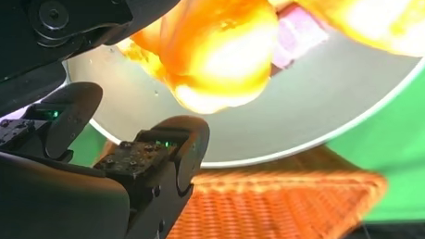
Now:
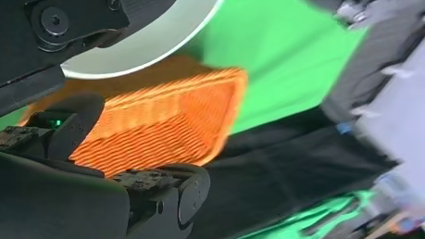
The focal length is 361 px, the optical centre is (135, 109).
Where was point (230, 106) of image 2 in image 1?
[352, 211]
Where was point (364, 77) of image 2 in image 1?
out of view
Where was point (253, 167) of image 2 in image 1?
out of view
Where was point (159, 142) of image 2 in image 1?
[248, 216]
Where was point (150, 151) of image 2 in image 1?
[234, 224]
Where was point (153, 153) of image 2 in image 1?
[237, 227]
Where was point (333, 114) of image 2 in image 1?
out of view
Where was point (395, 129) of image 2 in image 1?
out of view
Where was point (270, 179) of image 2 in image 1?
out of view
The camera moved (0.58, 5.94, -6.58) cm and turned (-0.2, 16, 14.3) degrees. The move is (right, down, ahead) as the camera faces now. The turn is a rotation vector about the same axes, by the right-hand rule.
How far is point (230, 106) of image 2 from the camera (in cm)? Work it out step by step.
Same point in image 1: (352, 211)
Lens distortion: small
Without the rotation = (352, 211) rotated by (0.2, -16, -14.3) degrees = (248, 159)
Shift in y = 159 - 106 = 53 px
Pixels from centre = 159 - 109 = 50 px
Depth = (focal length × move down - pixels from centre × move ahead) / shift = (361 × 5.94 - 50 × (-6.58)) / 53 = (2144.34 - (-329)) / 53 = 2473.34 / 53 = 46.7 cm
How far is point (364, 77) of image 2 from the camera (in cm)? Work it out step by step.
Same point in image 1: out of view, so can't triangulate
Depth ≈ 220.3 cm
